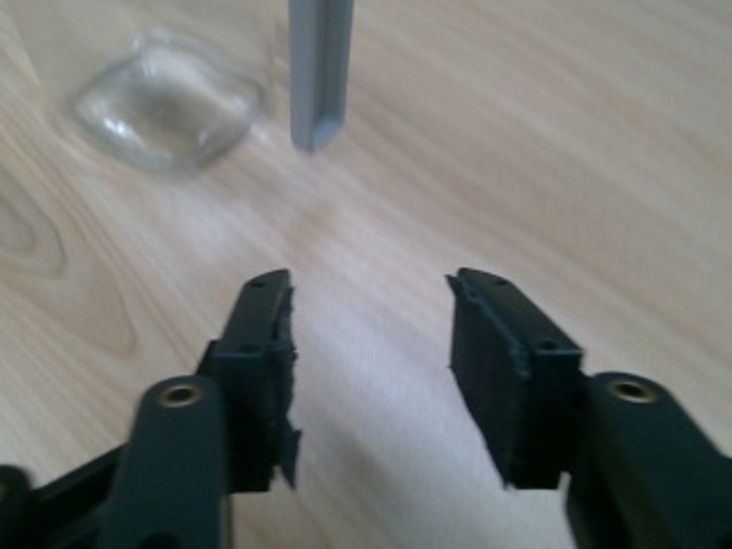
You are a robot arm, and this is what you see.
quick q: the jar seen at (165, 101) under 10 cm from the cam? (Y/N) N
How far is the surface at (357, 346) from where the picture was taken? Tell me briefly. Looks like 15.2 cm.
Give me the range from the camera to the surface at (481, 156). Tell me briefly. Its depth is about 20.7 cm.
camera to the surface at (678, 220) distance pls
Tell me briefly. I'd estimate 20.6 cm.
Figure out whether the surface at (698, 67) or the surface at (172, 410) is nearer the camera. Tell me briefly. The surface at (172, 410) is nearer.
